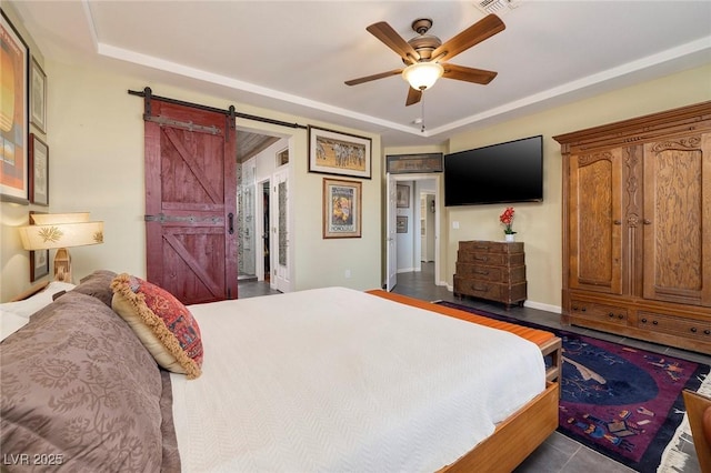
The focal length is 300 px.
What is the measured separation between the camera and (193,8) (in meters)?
2.18

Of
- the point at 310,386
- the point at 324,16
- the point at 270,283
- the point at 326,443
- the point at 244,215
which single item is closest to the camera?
the point at 326,443

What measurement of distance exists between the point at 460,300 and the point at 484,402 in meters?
3.65

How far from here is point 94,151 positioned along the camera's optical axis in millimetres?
2838

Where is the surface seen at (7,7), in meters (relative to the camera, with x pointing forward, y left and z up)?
(1.87, 2.16, 1.42)

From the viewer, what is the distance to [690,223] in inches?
104

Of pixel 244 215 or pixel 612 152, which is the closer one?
pixel 612 152

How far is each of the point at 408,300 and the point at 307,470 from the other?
1.72 m

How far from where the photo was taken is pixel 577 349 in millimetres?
2713

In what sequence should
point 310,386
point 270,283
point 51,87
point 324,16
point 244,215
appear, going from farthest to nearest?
1. point 244,215
2. point 270,283
3. point 51,87
4. point 324,16
5. point 310,386

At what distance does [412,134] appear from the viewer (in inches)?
194

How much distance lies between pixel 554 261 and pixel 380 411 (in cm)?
395

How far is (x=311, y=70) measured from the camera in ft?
9.95

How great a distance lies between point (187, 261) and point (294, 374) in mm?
2738

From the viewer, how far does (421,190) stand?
823 cm

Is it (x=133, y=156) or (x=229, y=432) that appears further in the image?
(x=133, y=156)

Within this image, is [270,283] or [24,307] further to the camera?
[270,283]

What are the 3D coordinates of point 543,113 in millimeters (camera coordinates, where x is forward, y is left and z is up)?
(3992, -2488, 1622)

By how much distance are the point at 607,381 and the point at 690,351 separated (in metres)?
1.21

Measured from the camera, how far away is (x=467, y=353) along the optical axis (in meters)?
1.24

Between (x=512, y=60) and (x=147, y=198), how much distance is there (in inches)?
151

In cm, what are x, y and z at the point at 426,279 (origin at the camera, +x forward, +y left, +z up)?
(651, -152, -92)

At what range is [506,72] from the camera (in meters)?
3.11
